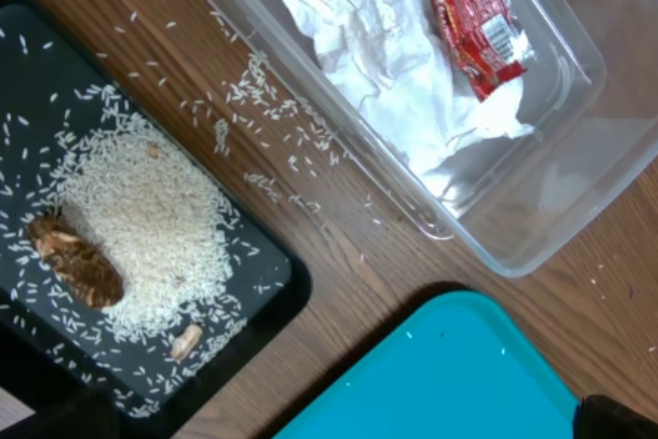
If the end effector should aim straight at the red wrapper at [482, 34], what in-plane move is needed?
right 8.7 centimetres / up 5.8 centimetres

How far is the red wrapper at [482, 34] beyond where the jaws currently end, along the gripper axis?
27.2 centimetres

